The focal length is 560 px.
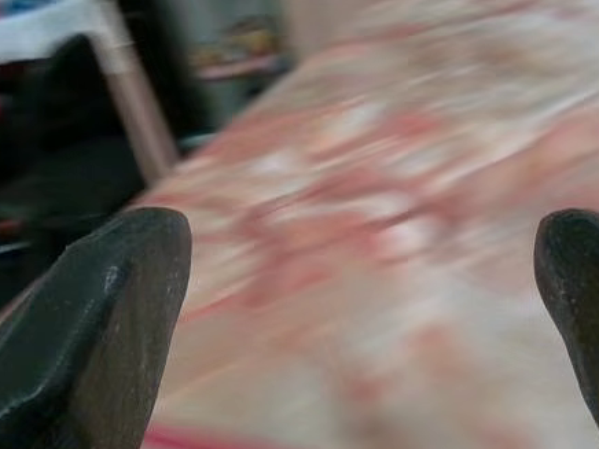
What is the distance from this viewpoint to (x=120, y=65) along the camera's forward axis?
40.89 inches

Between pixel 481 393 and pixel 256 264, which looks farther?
pixel 256 264

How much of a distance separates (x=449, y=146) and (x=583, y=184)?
9.1 cm

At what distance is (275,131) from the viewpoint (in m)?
0.430

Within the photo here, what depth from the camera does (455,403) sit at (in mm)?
177

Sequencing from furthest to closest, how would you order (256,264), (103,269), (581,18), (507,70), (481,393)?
(581,18) > (507,70) > (256,264) > (481,393) > (103,269)

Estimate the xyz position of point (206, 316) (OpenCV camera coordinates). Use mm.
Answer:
(-39, 39, 244)

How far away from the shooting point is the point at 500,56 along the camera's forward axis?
470 mm

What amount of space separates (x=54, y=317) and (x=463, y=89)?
0.401m

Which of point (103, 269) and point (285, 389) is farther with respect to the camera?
point (285, 389)

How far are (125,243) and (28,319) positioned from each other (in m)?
0.016

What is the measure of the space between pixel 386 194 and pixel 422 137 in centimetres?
7.5

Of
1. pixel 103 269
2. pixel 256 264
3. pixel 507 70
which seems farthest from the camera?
pixel 507 70

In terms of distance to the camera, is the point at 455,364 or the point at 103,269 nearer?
the point at 103,269

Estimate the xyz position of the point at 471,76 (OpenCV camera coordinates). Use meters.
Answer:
(0.141, -0.121, 0.443)

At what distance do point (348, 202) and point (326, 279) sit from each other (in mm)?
68

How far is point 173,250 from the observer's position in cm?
9.6

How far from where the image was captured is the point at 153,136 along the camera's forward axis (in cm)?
111.5

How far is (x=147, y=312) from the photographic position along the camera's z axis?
8.1cm

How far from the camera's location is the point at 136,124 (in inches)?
43.93

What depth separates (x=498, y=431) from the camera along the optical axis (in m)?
0.165

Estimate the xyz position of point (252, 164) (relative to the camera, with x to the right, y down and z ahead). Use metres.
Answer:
(-0.032, -0.041, 0.382)

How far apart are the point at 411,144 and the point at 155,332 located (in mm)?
287
